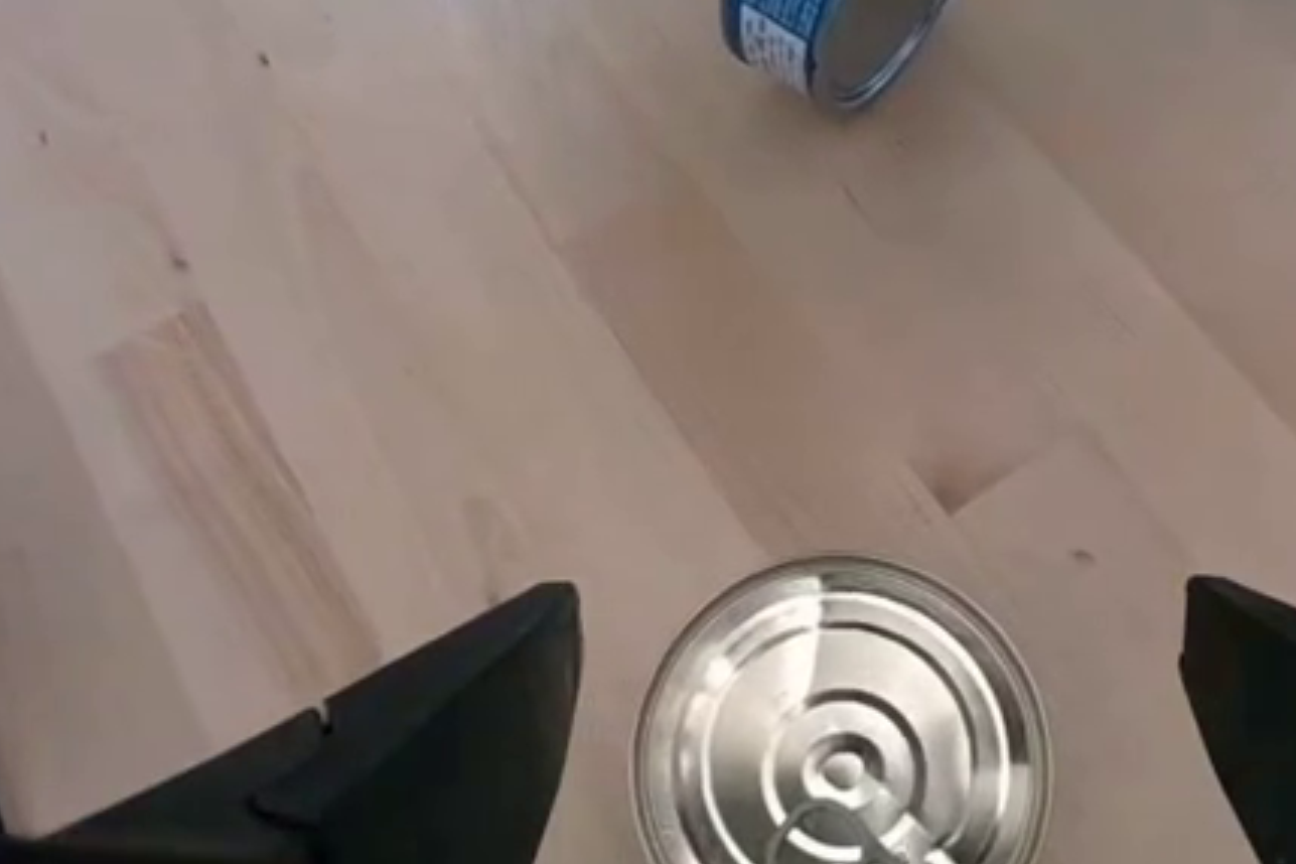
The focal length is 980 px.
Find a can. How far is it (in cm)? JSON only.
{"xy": [841, 762], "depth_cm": 20.4}
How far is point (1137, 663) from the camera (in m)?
0.25
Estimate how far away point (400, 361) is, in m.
0.28
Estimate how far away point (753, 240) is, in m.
0.29
